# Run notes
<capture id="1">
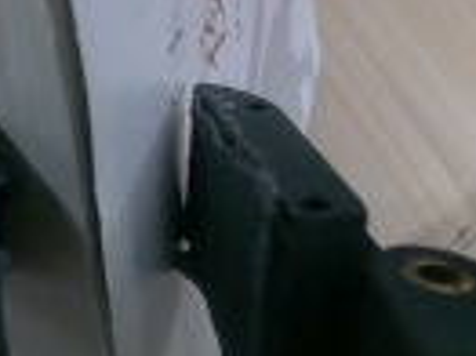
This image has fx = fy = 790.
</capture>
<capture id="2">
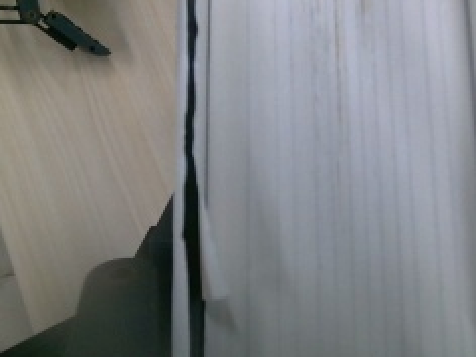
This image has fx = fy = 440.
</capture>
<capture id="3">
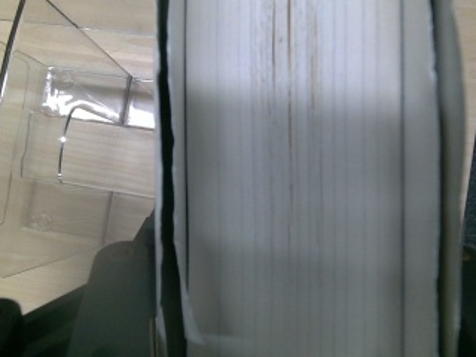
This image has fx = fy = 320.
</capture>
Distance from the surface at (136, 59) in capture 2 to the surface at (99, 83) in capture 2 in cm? ~2.9 cm
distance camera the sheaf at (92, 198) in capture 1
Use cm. ~8.8 cm
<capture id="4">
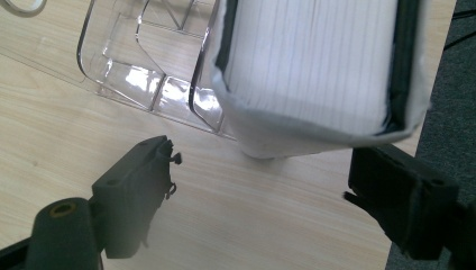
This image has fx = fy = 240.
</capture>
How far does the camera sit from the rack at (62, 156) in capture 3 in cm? ~27.4 cm
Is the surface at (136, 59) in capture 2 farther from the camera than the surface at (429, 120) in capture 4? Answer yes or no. no
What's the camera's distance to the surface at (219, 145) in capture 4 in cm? ~26.6 cm
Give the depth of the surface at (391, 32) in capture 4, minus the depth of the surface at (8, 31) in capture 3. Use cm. -22.7 cm
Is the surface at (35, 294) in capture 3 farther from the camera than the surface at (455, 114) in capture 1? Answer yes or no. no
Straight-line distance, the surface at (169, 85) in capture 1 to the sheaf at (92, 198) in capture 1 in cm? ~2.6 cm
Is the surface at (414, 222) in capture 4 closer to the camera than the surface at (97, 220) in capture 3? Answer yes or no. yes
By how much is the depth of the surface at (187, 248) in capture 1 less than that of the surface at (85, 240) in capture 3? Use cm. 15.2 cm
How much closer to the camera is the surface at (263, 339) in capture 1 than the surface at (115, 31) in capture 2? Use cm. 21.5 cm
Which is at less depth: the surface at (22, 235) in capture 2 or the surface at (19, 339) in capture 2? the surface at (22, 235) in capture 2
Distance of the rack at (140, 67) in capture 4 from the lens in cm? ~28.5 cm
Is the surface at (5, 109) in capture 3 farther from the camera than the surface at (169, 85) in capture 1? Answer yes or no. yes
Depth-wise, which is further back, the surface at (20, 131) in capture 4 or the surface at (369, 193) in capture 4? the surface at (20, 131) in capture 4
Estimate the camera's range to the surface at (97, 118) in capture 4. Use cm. ~28.4 cm
